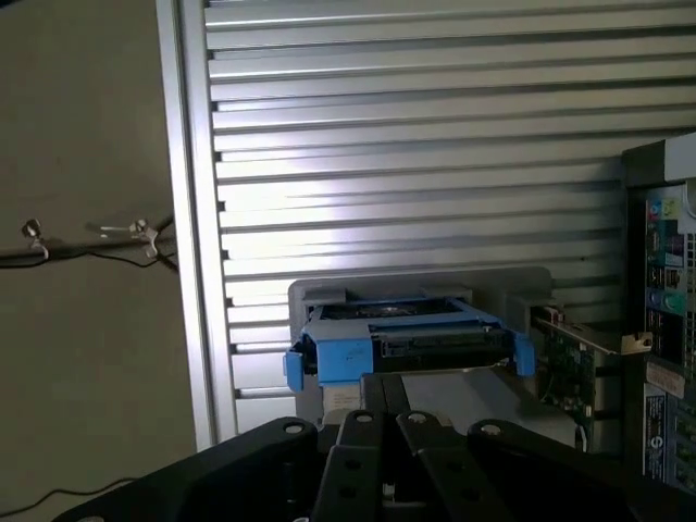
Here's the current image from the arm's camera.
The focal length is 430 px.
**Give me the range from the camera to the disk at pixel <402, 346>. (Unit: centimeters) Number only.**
20.5

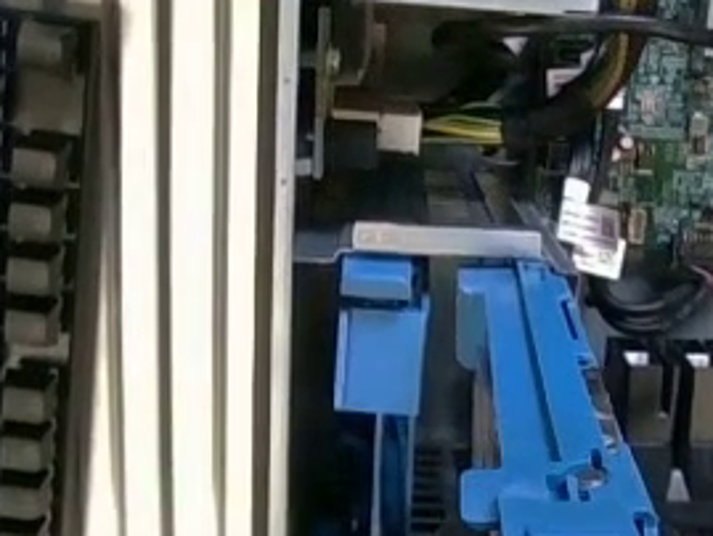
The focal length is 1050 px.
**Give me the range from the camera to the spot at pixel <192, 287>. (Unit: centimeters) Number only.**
40.8

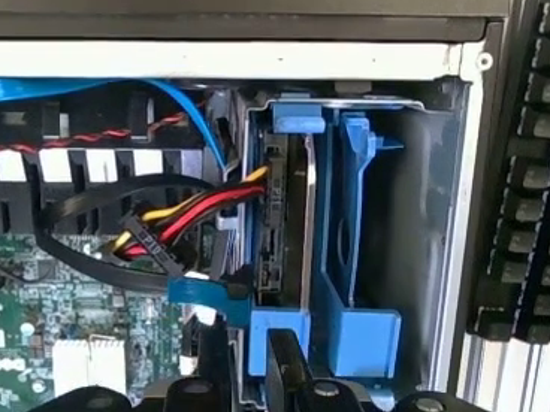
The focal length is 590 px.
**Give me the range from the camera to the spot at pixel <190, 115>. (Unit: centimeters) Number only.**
24.4

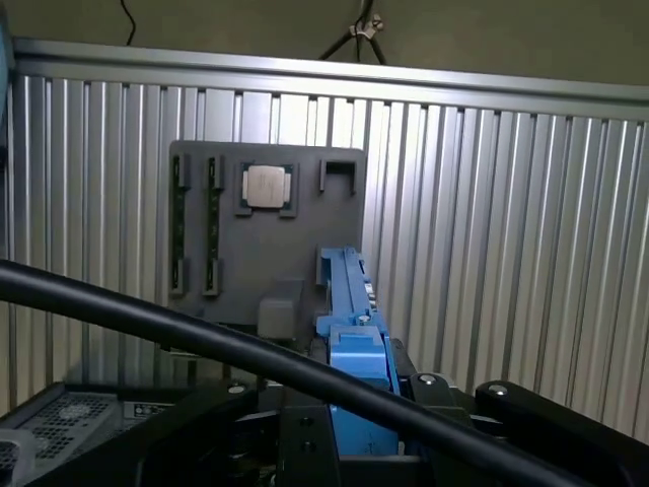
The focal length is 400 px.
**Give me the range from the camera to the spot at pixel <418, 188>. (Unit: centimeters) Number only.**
43.8

